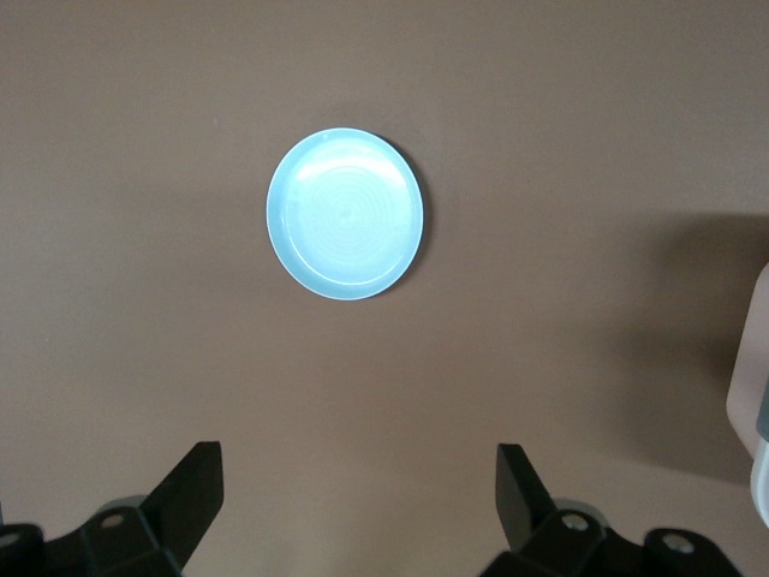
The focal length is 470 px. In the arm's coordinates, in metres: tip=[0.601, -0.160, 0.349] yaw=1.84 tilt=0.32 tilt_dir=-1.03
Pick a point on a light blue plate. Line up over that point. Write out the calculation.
Light blue plate: pixel (343, 197)
Where the gripper would land: (479, 295)
Error right in the picture ~ -0.149 m
Error up in the picture ~ 0.106 m
Picture right, in the arm's axes = (cos(yaw), sin(yaw)) = (cos(1.84), sin(1.84)) = (-0.266, 0.964)
Picture up, in the arm's axes = (-sin(yaw), cos(yaw)) = (-0.964, -0.266)
Move = error right * picture right + error up * picture up = -0.149 * (-0.266, 0.964) + 0.106 * (-0.964, -0.266) = (-0.063, -0.172) m
Goal = tip + move = (0.601, -0.160) + (-0.063, -0.172) = (0.538, -0.332) m
Distance to move = sqrt((-0.063)**2 + (-0.172)**2) = 0.183 m
Lined up already (within 0.02 m)? 0.183 >= 0.02, so no
